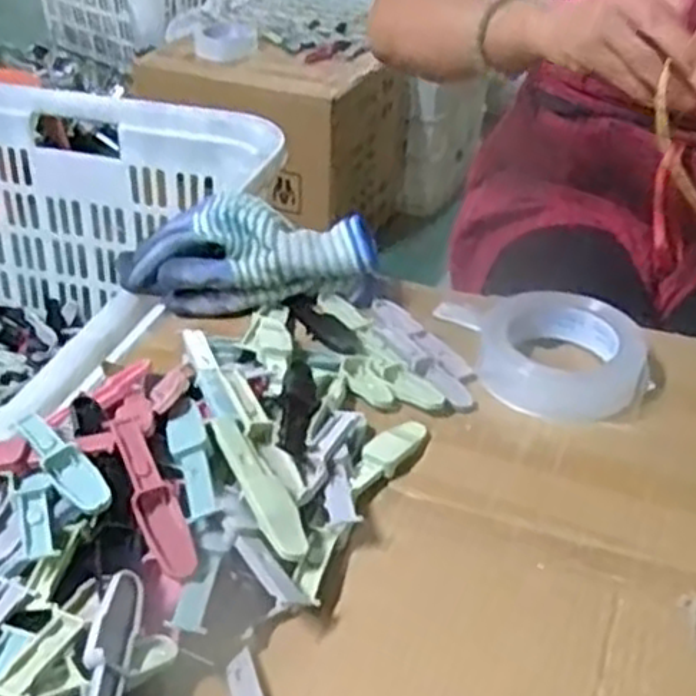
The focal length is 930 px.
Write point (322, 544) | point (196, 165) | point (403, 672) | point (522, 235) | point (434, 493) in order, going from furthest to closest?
point (196, 165), point (522, 235), point (434, 493), point (322, 544), point (403, 672)

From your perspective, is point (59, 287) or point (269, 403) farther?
point (59, 287)

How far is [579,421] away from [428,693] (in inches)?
9.86

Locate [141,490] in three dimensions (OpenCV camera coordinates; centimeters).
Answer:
(-11.1, 7.7, 48.8)

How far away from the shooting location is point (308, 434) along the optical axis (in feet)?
1.841

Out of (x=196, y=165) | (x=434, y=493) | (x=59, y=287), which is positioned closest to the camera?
(x=434, y=493)

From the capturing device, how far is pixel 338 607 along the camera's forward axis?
486mm

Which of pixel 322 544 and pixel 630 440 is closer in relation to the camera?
pixel 322 544

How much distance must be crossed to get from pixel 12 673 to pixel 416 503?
25.9 centimetres

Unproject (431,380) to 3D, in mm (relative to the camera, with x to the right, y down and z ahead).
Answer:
(58, 23, 649)

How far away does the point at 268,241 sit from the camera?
714mm

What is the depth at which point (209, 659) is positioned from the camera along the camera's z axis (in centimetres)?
44.3

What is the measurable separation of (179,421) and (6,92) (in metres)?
0.822

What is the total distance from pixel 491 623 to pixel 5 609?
24.9 centimetres

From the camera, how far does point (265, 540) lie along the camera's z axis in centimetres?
48.7

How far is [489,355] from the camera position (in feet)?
2.166

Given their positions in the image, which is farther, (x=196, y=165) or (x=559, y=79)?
(x=196, y=165)

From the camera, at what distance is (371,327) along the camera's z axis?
0.699 meters

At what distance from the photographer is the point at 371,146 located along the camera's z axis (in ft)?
5.344

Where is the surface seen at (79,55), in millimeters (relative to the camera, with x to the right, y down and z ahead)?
(-685, -744, 2370)

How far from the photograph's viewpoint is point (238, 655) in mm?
449

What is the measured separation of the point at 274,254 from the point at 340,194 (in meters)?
0.888

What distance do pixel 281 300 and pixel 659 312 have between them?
40.4 cm
